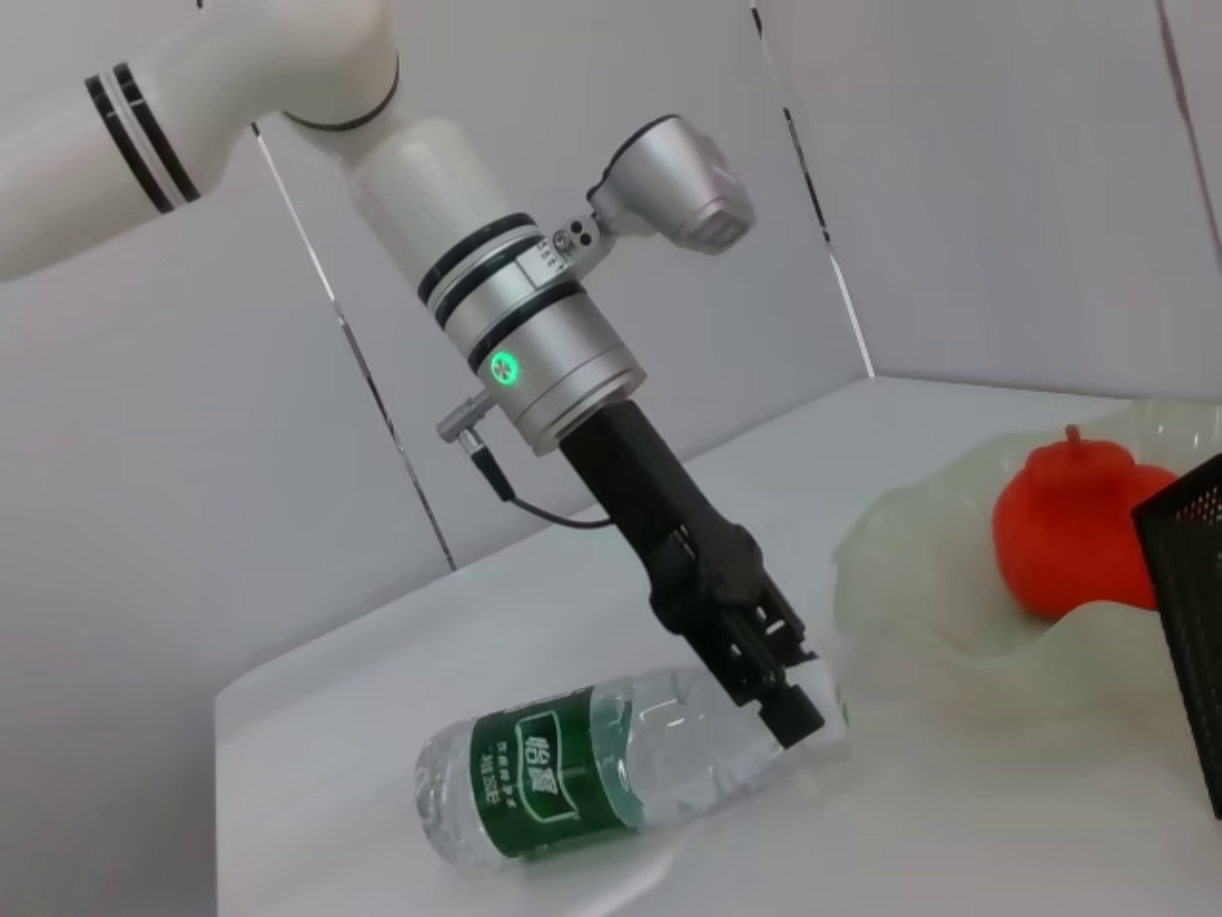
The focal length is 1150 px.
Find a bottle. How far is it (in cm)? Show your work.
Location: (652, 749)
Opposite edges: (416, 804), (762, 725)
Apparent span = sqrt((762 - 416)^2 + (804 - 725)^2) = 355 px
Physical span ≈ 14.8 cm
Depth = focal length * physical span / apparent span = 1150 * 14.8 / 355 = 47.9 cm
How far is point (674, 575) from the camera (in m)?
0.43
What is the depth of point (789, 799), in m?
0.46
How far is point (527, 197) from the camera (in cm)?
91.5
